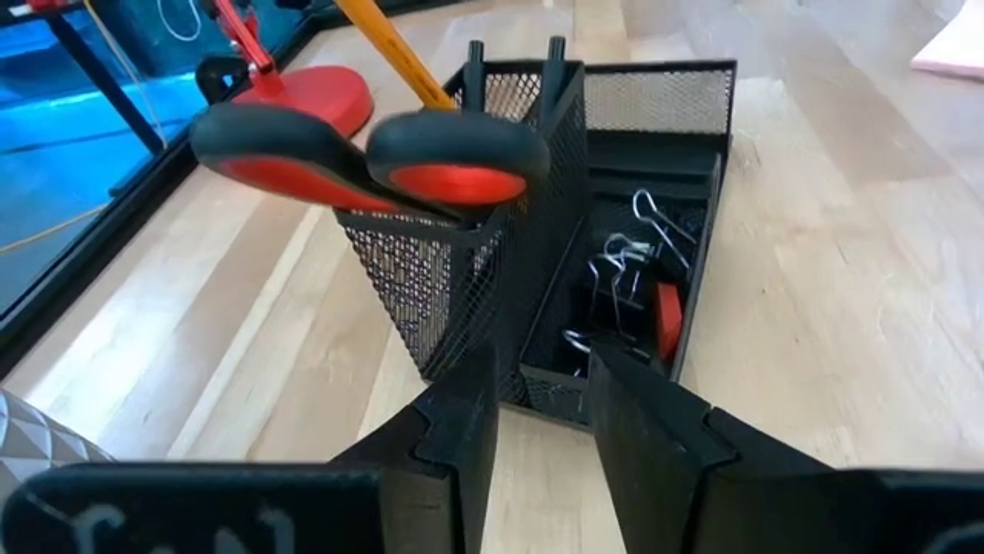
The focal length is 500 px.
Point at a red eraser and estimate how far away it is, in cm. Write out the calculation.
Position in the image: (664, 314)
Endpoints: (669, 283), (669, 359)
Span in pixels = 359 - 283 = 76 px
Actual span ≈ 3.2 cm
Depth = focal length · actual span / span in pixels = 500 · 3.2 / 76 = 21.1 cm
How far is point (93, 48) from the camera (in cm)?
244.1
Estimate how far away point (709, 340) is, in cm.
20.6
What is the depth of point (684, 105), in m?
0.29
